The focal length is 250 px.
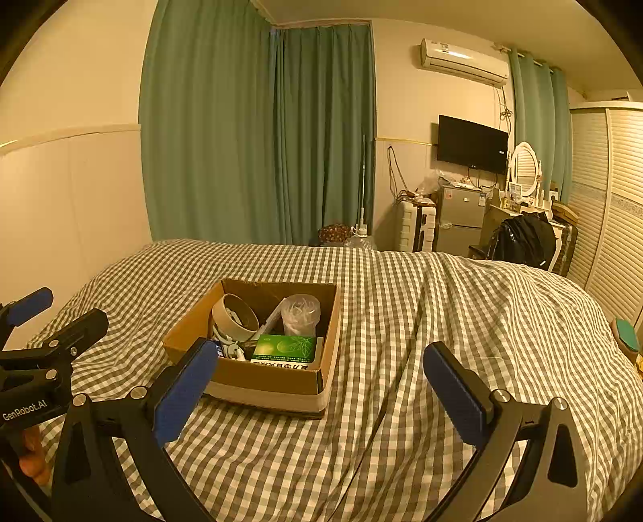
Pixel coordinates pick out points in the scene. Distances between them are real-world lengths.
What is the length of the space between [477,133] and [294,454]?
2.299 metres

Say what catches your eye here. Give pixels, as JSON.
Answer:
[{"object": "green carton", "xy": [286, 348]}]

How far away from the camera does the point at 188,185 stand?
105.5 cm

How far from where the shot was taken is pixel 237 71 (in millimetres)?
1219

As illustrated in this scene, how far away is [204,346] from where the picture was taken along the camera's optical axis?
95 mm

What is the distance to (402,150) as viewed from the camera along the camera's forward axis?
1.770 metres

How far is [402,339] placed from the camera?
1.214 feet

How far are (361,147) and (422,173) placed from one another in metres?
0.545

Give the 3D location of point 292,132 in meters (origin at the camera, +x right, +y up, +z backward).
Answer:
(-0.237, 1.169, -1.855)

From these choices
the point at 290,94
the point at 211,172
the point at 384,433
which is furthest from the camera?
the point at 290,94

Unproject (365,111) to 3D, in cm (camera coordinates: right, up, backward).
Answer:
(36.6, 128.2, -168.2)

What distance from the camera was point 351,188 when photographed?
1.978 metres

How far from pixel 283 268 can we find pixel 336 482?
1.575ft

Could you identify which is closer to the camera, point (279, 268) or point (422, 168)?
point (279, 268)

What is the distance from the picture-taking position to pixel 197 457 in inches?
7.97

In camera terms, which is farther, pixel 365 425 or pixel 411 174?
pixel 411 174

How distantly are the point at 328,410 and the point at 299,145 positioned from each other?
203.9 centimetres

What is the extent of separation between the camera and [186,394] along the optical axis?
0.248 ft
